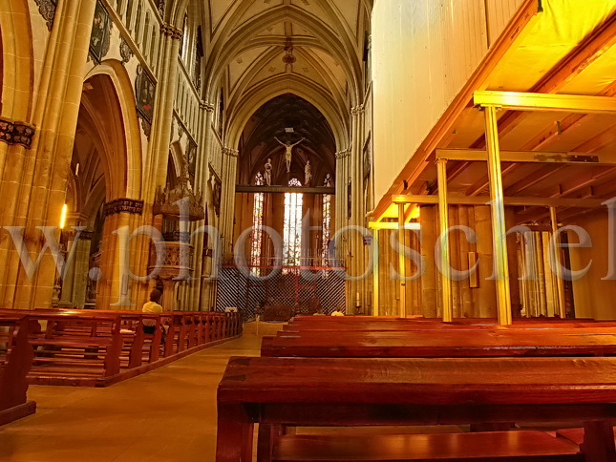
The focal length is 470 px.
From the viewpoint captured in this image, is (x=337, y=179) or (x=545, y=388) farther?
(x=337, y=179)

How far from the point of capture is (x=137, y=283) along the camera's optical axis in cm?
1139

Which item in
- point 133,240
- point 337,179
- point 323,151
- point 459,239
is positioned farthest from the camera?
point 323,151

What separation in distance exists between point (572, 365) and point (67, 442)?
2.55m

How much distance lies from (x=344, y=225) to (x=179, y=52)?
33.9 ft

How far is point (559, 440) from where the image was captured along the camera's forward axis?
1.61 metres

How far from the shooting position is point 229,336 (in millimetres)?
13615

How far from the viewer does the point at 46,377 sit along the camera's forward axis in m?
4.61

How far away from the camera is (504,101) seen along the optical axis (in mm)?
3214

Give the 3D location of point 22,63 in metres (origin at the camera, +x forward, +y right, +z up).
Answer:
(6.81, -4.16, 2.46)

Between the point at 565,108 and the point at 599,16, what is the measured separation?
770 millimetres

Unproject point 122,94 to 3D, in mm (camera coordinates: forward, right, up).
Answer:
(10710, -4248, 3153)

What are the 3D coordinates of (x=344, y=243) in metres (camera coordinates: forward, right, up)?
(21.07, 1.66, -0.53)

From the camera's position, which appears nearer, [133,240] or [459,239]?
[459,239]

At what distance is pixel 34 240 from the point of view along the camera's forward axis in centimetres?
696

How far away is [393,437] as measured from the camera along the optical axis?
6.01 feet

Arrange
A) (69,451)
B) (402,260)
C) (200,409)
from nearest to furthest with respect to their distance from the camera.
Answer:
(69,451), (200,409), (402,260)

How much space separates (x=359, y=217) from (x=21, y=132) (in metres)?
12.2

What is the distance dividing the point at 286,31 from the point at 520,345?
20.3m

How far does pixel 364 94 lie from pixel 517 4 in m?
14.0

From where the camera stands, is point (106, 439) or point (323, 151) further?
point (323, 151)

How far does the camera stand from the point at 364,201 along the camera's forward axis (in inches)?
679

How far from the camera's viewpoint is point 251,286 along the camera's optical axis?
2283 centimetres
